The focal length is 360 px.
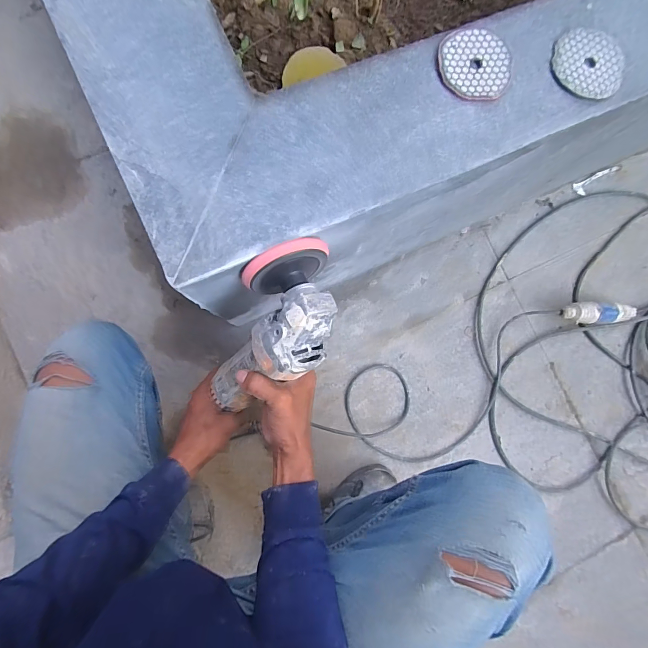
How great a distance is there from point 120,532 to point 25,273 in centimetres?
59.5

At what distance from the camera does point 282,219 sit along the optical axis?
351 mm

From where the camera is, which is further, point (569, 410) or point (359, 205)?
point (569, 410)

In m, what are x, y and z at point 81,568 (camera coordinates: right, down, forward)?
(-0.221, 0.223, 0.324)

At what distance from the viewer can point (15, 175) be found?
0.710 meters

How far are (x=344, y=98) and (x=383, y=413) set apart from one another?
57.2 centimetres

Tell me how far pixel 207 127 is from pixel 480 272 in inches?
25.18

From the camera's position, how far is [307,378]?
1.412ft

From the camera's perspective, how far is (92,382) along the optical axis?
0.458 m

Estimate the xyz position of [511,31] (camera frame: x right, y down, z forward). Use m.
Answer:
(0.206, -0.321, 0.390)

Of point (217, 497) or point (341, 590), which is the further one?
point (217, 497)

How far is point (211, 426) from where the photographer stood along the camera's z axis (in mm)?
462

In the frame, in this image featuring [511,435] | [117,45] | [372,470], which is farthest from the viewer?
[511,435]

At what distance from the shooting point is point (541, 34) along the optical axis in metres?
0.394

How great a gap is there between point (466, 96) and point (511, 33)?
0.094 metres

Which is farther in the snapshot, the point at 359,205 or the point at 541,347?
the point at 541,347

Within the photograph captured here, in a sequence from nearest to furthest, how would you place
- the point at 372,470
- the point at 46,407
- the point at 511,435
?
the point at 46,407
the point at 372,470
the point at 511,435

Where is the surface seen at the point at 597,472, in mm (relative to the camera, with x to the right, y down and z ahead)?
(583, 316, 758)

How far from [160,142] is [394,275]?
1.745ft

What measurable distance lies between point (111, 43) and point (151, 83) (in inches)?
2.18

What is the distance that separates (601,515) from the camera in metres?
0.754

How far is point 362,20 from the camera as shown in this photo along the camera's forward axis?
471 millimetres

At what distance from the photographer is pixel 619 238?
0.811 meters
